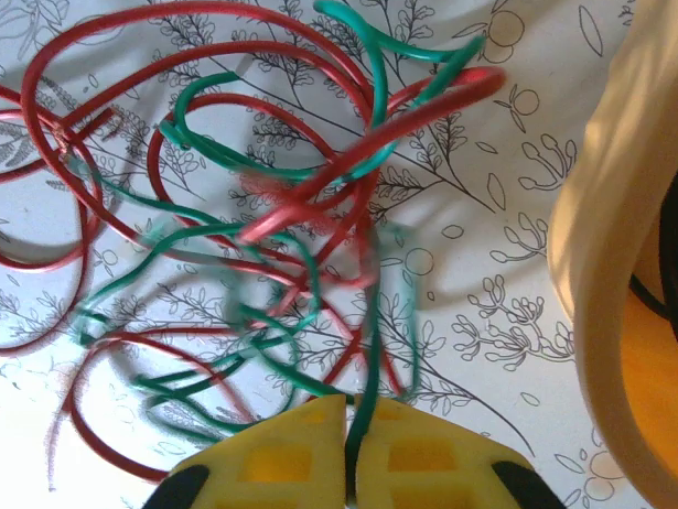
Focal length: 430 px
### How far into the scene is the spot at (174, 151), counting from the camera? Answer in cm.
Somewhere near 13.9 centimeters.

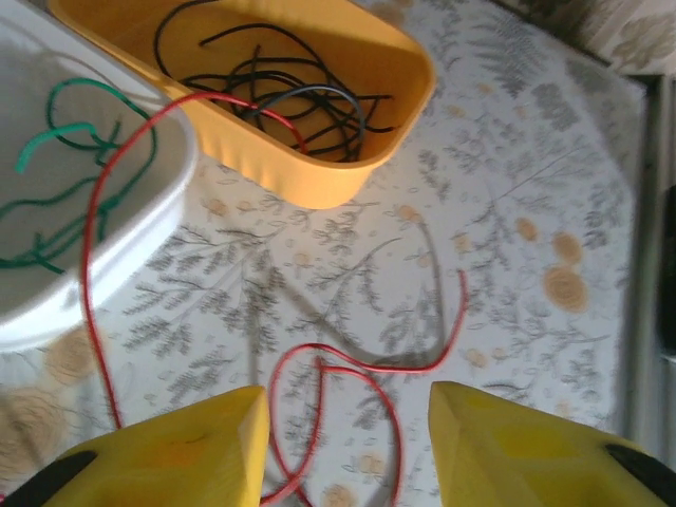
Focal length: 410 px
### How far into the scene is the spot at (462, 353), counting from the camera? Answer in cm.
Somewhere near 27.4 centimeters.

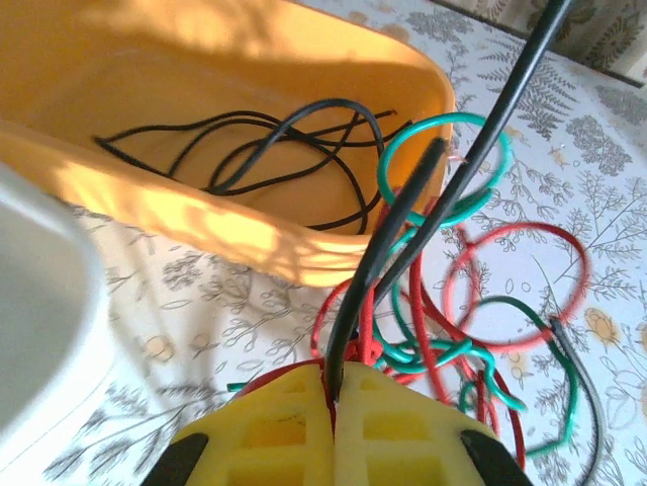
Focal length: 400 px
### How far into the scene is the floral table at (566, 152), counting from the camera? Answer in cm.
Somewhere near 32.0 centimeters.

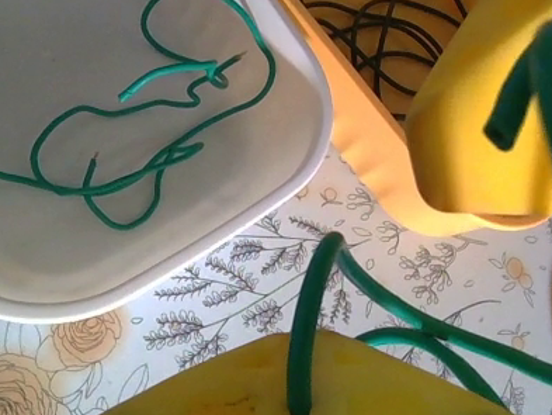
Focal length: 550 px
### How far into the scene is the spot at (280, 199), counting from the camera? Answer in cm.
Somewhere near 20.7 centimeters.

